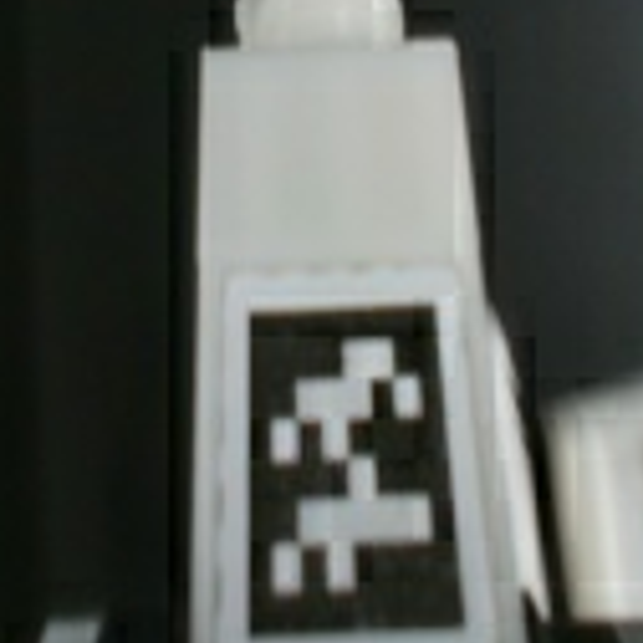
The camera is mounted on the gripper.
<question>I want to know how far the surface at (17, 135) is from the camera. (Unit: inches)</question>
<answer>7.4 inches</answer>
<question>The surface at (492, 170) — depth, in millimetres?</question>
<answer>184 millimetres</answer>
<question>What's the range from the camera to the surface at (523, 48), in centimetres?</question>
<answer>18.6 centimetres</answer>
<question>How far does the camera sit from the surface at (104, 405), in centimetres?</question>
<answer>18.2 centimetres</answer>
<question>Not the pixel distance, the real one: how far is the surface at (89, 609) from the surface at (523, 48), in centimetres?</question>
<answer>12.1 centimetres</answer>
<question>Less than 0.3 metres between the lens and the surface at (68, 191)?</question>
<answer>yes</answer>
